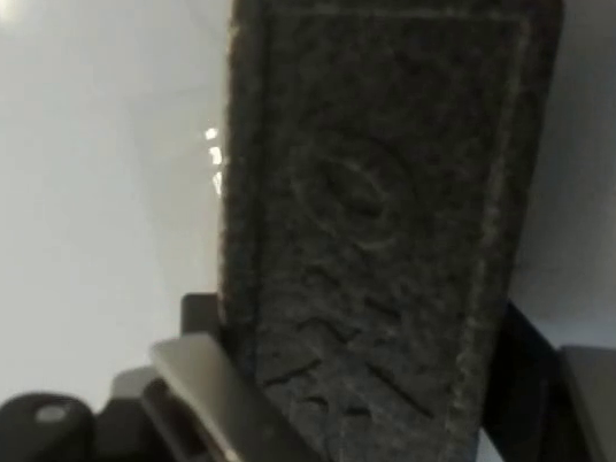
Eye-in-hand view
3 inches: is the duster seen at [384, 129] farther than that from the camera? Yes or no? Yes
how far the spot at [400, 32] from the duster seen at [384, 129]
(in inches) Around 0.6 inches.
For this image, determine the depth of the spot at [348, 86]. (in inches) Around 5.3 inches.
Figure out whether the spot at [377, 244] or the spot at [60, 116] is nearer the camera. It's the spot at [377, 244].
